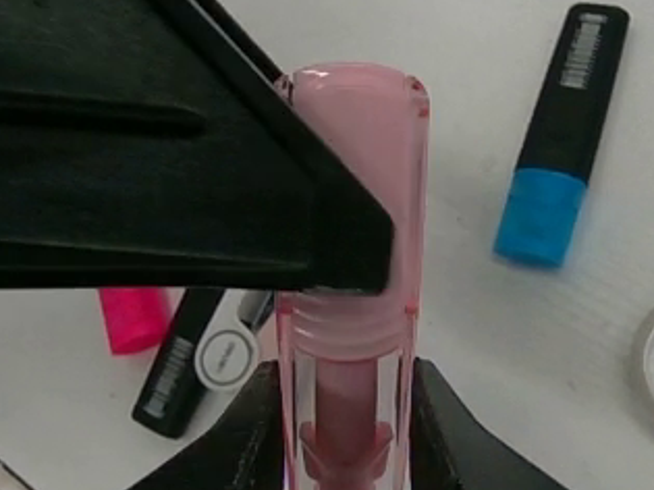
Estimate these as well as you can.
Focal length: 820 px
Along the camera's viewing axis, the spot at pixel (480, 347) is 11.7 inches out.
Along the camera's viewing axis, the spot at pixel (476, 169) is 12.6 inches out.
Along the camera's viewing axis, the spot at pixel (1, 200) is 4.3 inches out.
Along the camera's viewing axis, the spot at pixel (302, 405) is 5.6 inches out.
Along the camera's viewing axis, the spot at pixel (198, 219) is 4.6 inches out.
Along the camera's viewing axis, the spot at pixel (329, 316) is 5.3 inches out.
